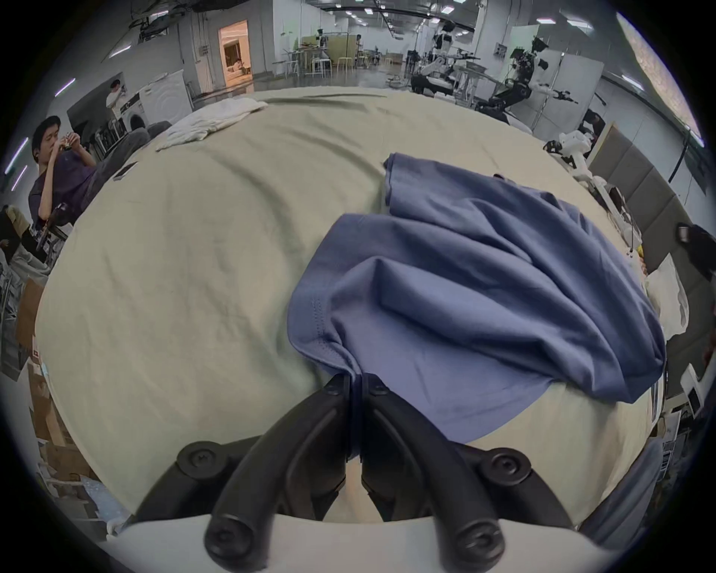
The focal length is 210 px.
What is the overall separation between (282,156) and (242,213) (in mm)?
107

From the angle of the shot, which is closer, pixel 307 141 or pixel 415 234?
pixel 415 234

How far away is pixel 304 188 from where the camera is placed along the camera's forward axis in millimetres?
191

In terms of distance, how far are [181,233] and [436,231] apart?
239mm

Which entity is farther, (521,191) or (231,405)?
(521,191)

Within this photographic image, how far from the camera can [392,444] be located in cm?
6.2

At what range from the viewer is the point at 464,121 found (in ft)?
1.281

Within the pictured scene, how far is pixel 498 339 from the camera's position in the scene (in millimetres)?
128

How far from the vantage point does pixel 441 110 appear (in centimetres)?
42.0

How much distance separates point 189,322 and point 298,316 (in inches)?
3.48

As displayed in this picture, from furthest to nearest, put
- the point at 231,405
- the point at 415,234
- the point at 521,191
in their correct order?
the point at 521,191
the point at 415,234
the point at 231,405

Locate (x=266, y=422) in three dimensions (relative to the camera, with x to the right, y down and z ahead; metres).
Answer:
(-0.054, 0.080, 0.101)

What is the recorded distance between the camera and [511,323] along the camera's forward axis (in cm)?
12.5

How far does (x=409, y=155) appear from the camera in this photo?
0.787 ft

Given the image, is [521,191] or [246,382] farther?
[521,191]

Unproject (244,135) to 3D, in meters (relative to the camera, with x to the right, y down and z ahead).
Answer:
(-0.196, -0.262, 0.267)

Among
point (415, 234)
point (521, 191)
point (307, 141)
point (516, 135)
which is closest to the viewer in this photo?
point (415, 234)

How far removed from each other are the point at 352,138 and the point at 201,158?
241mm

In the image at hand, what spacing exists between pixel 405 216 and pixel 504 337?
0.422ft

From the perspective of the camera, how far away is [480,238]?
0.168 m

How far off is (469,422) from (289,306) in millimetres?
152

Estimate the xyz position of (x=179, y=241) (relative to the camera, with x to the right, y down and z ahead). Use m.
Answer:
(-0.175, -0.045, 0.155)

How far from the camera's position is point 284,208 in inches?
6.90
